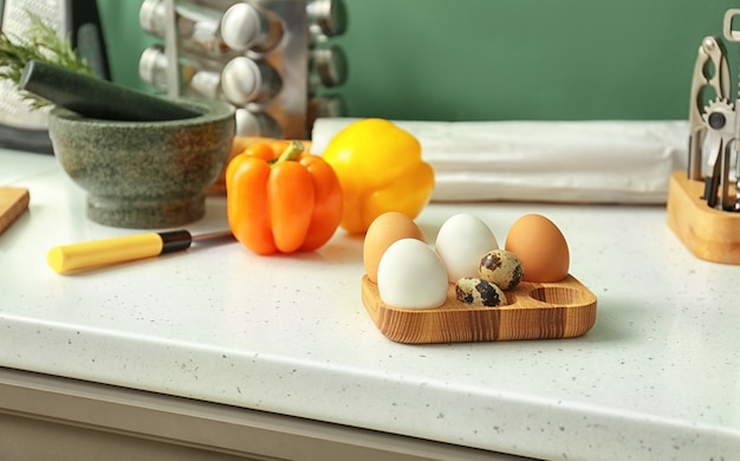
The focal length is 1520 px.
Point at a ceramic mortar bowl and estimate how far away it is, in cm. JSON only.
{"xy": [145, 163], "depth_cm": 123.8}
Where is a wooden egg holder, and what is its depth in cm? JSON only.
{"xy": [489, 323], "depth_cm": 101.6}
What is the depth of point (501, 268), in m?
1.04
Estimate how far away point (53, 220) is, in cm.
128.4
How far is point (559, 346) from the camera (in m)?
1.02
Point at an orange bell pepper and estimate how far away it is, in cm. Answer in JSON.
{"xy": [281, 200], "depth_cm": 118.2}
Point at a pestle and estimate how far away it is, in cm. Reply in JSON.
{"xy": [97, 96], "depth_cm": 122.9}
